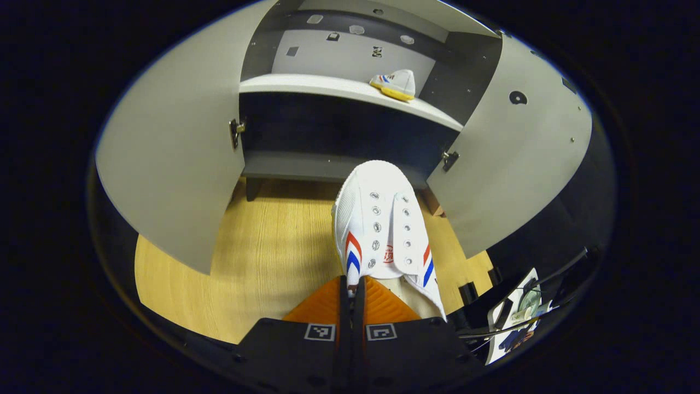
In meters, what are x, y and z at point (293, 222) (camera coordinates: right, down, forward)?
(-0.153, 0.072, 0.454)

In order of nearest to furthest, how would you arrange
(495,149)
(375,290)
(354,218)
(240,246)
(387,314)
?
(387,314) → (375,290) → (354,218) → (495,149) → (240,246)

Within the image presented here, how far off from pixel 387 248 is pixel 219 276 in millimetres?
404

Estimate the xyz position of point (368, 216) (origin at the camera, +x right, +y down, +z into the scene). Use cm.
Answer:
(1.6, 1.6, 14.3)

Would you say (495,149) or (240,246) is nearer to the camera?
(495,149)

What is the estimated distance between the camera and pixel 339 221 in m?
0.145

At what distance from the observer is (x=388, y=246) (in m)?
0.141

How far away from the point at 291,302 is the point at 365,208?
0.331m

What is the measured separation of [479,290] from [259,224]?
2.541 feet

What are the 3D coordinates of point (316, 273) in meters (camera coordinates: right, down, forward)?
(-0.078, 0.198, 0.377)

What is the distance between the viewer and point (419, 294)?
0.116 metres

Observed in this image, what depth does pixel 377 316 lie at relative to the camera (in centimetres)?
7.1

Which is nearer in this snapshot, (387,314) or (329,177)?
(387,314)

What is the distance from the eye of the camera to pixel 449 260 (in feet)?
1.572

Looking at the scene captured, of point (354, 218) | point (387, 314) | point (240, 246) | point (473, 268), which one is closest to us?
point (387, 314)

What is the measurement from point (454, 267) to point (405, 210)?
1.614 ft

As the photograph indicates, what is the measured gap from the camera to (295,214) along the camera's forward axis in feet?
1.553

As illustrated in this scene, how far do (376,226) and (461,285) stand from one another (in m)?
0.535

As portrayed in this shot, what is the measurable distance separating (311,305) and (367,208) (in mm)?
95

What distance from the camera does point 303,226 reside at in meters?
0.456

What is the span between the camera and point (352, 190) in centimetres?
15.3

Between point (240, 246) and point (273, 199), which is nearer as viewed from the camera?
point (240, 246)

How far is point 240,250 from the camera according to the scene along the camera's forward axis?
1.158 feet
